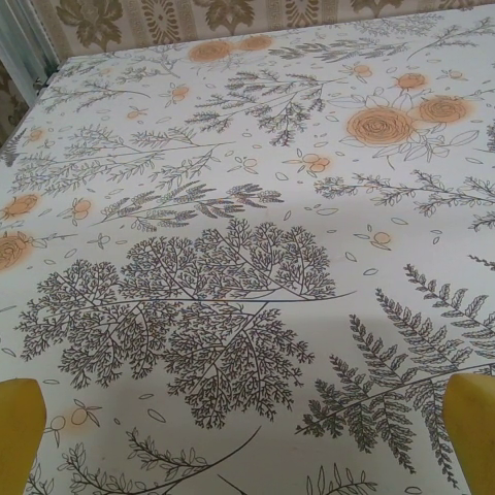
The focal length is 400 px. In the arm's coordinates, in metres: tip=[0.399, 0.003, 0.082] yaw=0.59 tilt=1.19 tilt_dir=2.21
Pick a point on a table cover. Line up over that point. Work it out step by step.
Table cover: at (210, 257)
Going straight down, the gripper lands at: (268, 466)
Error right in the image ≈ -0.023 m
Error up in the image ≈ 0.097 m
Image right, in the arm's axes = (cos(yaw), sin(yaw)) = (cos(0.59), sin(0.59)) = (0.831, 0.556)
Image up, in the arm's axes = (-sin(yaw), cos(yaw)) = (-0.556, 0.831)
Move = error right · image right + error up · image up = -0.023 · (0.831, 0.556) + 0.097 · (-0.556, 0.831) = (-0.073, 0.068) m
New position = tip + move = (0.399, 0.003) + (-0.073, 0.068) = (0.326, 0.071) m
Length of the move = √((-0.073)² + 0.068²) = 0.100 m
Lined up before the move (within 0.02 m)? 0.100 ≥ 0.02, so no
